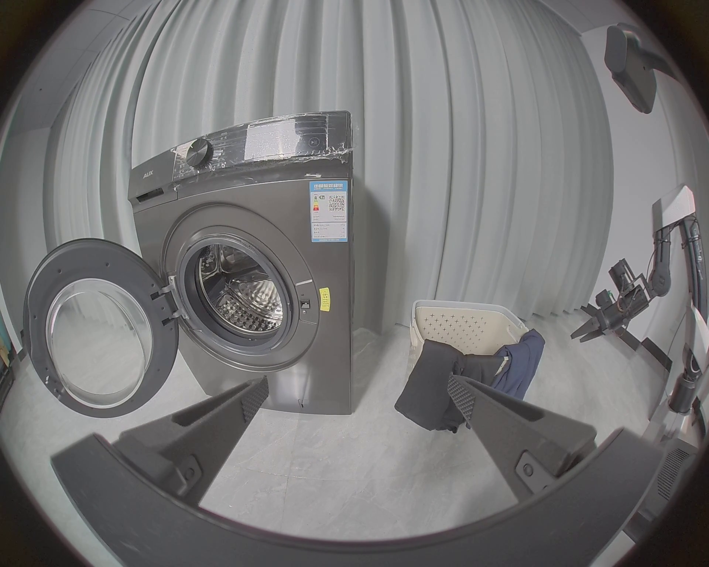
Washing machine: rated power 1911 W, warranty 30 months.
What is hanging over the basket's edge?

Dark clothes are hanging over the edge of the basket.

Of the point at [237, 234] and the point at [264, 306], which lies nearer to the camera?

That's the point at [237, 234].

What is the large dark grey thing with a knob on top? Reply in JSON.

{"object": "washing machine"}

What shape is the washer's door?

Round

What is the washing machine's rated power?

The washing machine's rated power is 1911 W.

